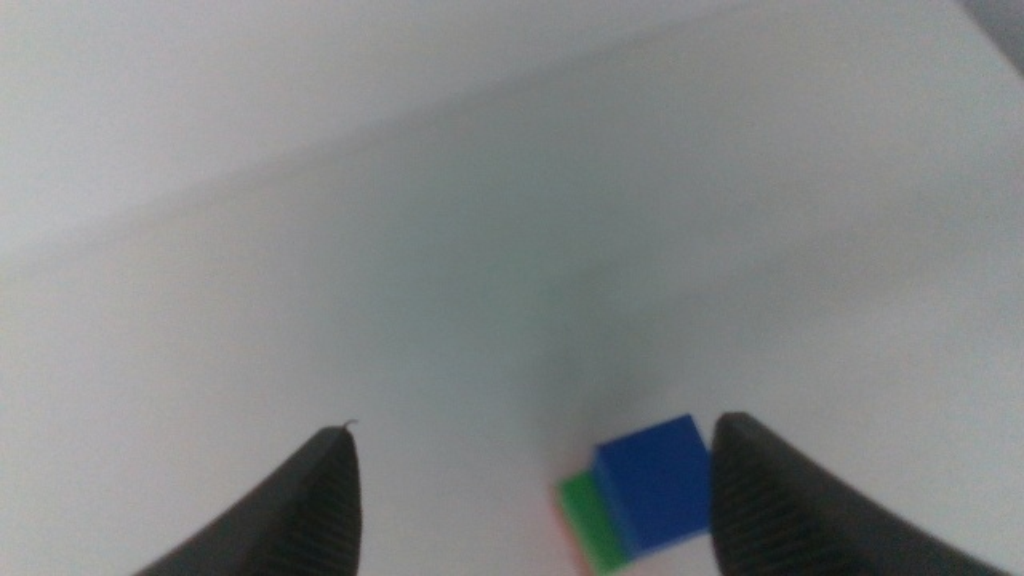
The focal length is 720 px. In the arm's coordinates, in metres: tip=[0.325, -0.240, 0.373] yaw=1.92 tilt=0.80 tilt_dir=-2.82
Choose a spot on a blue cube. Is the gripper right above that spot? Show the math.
Blue cube: at (655, 482)
Going straight down, the gripper lands at: (523, 574)
Offset right in the picture ~ 0.061 m
Offset up in the picture ~ 0.031 m
Picture right, in the arm's axes = (cos(yaw), sin(yaw)) = (cos(1.92), sin(1.92)) = (-0.342, 0.940)
Picture up, in the arm's axes = (-sin(yaw), cos(yaw)) = (-0.940, -0.342)
Move = offset right * picture right + offset up * picture up = 0.061 * (-0.342, 0.940) + 0.031 * (-0.940, -0.342) = (-0.050, 0.047) m
Goal = tip + move = (0.325, -0.240) + (-0.050, 0.047) = (0.275, -0.193) m
Length of the move = sqrt((-0.050)**2 + 0.047**2) = 0.069 m
Lined up (within 0.02 m)? 0.069 >= 0.02, so no
